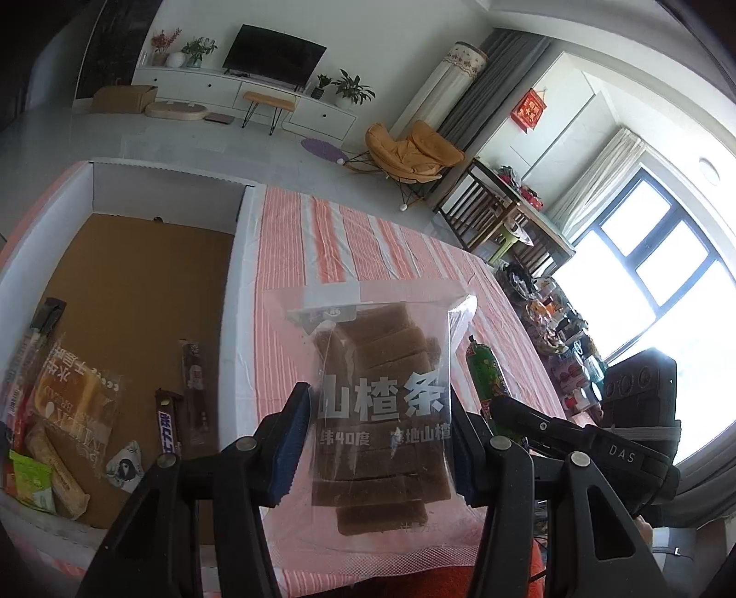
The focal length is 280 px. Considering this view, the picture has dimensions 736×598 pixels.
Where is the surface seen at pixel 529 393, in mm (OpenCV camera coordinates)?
(404, 198, 631)

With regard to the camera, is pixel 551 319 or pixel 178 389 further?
pixel 551 319

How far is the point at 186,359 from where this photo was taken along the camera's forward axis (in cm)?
28.5

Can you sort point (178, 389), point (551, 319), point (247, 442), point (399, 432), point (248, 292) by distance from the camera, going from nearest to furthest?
1. point (247, 442)
2. point (399, 432)
3. point (178, 389)
4. point (248, 292)
5. point (551, 319)

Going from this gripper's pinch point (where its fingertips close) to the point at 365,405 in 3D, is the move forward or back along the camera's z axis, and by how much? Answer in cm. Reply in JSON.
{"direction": "back", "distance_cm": 3.0}

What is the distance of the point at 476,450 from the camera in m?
0.077

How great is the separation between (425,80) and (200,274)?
10.219 ft

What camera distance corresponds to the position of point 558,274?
114.28 inches

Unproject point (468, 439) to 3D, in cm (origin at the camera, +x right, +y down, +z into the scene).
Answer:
(3.1, 4.0, 8.2)

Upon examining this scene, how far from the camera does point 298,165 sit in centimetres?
187.3

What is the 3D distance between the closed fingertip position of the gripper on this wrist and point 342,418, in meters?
0.033

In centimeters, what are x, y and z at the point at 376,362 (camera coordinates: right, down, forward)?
(0.2, 1.8, 10.8)

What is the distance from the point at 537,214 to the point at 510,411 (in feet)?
8.691

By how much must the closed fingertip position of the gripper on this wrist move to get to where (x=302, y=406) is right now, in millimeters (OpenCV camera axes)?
(-25, -1, -31)

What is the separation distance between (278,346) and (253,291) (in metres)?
0.098

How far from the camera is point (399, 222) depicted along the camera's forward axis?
2021mm

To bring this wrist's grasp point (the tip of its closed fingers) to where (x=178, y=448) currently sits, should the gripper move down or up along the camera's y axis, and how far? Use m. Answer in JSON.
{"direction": "down", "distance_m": 0.100}

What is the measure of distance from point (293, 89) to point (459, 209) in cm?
199.0

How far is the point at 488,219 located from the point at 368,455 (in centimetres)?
240.3

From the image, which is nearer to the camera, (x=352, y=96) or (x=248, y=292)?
(x=248, y=292)

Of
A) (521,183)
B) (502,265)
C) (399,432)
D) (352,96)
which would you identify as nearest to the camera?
(399,432)

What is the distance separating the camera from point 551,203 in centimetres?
288.1

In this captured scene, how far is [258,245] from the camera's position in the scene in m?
0.461

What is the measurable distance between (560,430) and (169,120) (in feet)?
9.218

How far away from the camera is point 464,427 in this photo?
8.8cm

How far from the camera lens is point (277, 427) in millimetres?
84
